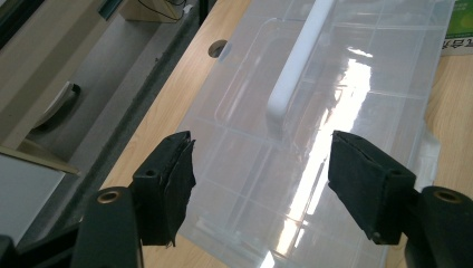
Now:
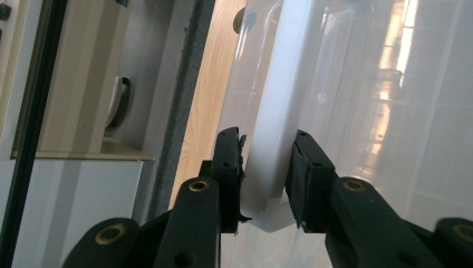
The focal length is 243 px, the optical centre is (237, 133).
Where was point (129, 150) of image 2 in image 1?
[53, 158]
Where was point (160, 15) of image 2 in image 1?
[135, 40]
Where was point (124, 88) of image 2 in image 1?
[71, 95]
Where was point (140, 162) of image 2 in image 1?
[61, 173]
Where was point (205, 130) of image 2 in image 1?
[159, 126]
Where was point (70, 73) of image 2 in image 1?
[20, 56]
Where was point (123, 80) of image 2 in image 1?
[73, 87]
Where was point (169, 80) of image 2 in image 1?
[124, 99]
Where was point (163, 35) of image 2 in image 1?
[133, 58]
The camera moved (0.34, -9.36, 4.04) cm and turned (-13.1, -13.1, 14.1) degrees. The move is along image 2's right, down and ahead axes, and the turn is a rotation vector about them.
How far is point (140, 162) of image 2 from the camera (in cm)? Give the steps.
Match in image 1: (61, 173)
Lens distortion: small
Corrected for the turn = (61, 173) rotated by (13.1, 13.1, -14.1) degrees = (144, 146)
Shift in y = 146 - 162 = -16 px
Pixels from centre = 146 - 133 = 13 px
Depth = (focal length * move down - pixels from centre * move ahead) / shift = (243 * (-9.36) - 13 * 4.04) / (-16) = (-2274.48 - 52.52) / (-16) = -2327 / (-16) = 145.4 cm
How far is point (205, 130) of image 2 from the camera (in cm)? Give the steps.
Match in image 1: (159, 126)
Lens distortion: small
Corrected for the turn = (159, 126) rotated by (13.1, 13.1, -14.1) degrees = (209, 83)
Shift in y = 83 - 130 = -47 px
Pixels from centre = 83 - 133 = -50 px
Depth = (focal length * move down - pixels from centre * move ahead) / shift = (243 * (-9.36) - (-50) * 4.04) / (-47) = (-2274.48 - (-202)) / (-47) = -2072.48 / (-47) = 44.1 cm
